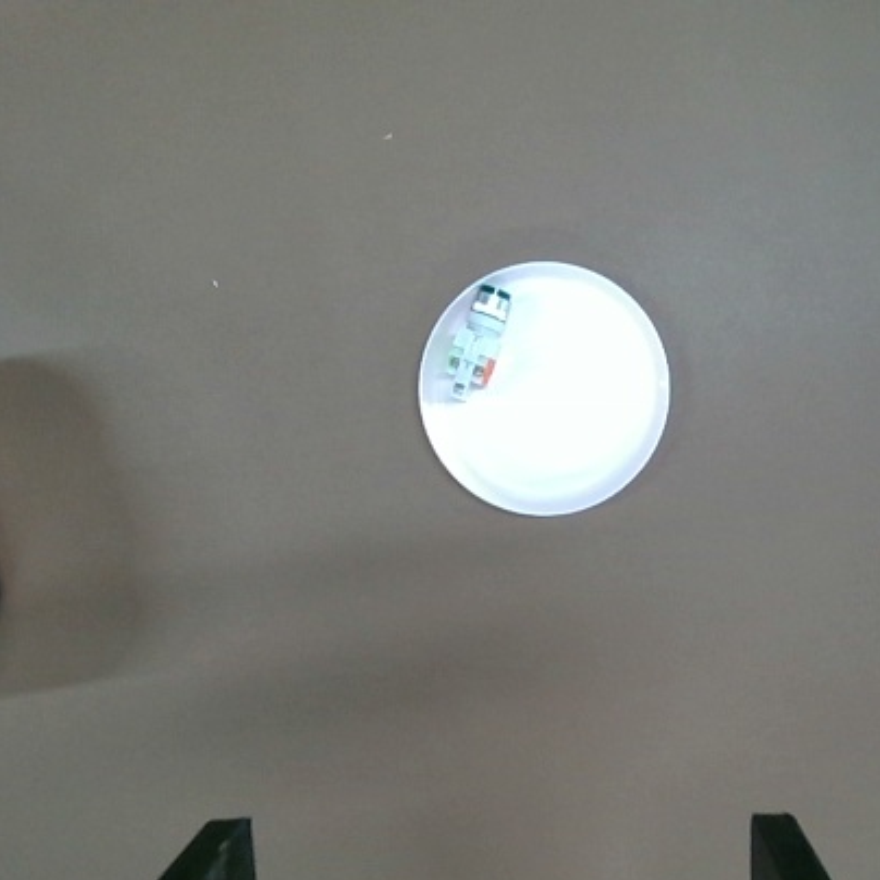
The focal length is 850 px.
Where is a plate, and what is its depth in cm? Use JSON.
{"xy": [565, 425], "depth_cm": 63.2}
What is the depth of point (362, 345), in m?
0.630
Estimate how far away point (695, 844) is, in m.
0.689
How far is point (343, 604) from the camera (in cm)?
66.0
